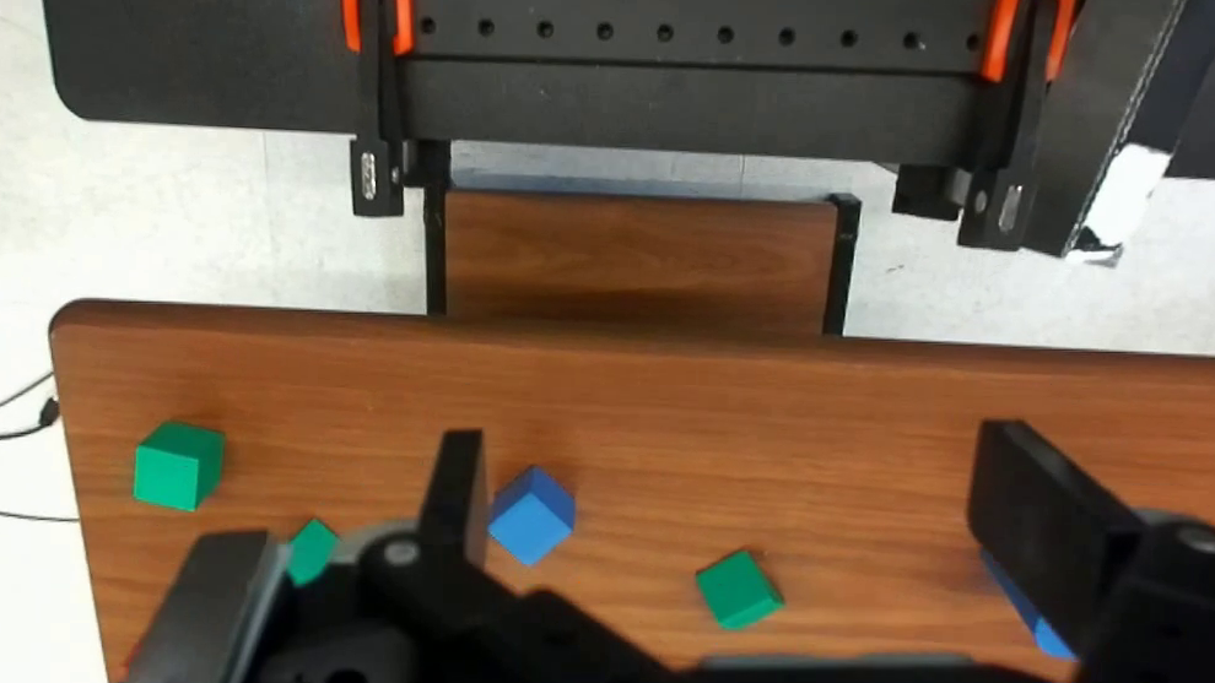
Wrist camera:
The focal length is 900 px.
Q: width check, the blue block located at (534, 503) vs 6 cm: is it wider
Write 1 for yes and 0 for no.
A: 0
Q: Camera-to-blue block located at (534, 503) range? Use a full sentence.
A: The blue block located at (534, 503) has a depth from the camera of 41.6 cm.
